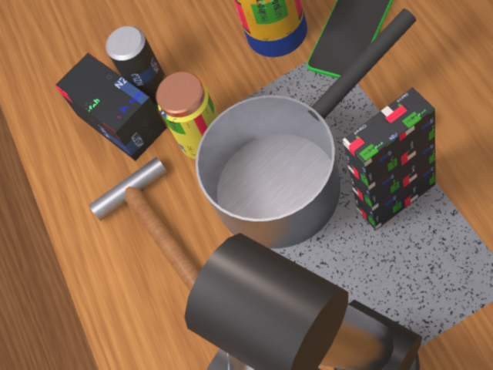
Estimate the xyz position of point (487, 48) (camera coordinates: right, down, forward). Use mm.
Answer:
(321, -181, 1141)

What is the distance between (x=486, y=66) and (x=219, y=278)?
2.355 feet

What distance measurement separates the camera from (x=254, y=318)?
51.9cm

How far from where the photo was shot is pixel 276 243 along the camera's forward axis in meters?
1.06

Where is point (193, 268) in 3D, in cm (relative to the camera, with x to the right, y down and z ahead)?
(-6.6, 10.4, 106.4)

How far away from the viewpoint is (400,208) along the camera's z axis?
41.65 inches

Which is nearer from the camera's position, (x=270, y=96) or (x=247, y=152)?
(x=270, y=96)

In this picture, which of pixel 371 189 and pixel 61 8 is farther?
pixel 61 8

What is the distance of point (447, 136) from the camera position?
109.8 centimetres

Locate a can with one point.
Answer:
(135, 60)

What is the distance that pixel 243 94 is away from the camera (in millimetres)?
1187

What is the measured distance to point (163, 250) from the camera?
108.5 cm

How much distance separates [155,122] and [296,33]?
0.746 feet

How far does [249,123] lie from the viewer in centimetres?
111.0

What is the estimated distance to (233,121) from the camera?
1091 millimetres

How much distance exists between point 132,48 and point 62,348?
93.3 centimetres

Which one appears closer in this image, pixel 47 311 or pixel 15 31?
pixel 15 31

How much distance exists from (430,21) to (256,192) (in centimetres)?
34.2

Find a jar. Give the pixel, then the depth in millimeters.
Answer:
[186, 109], 1041 millimeters
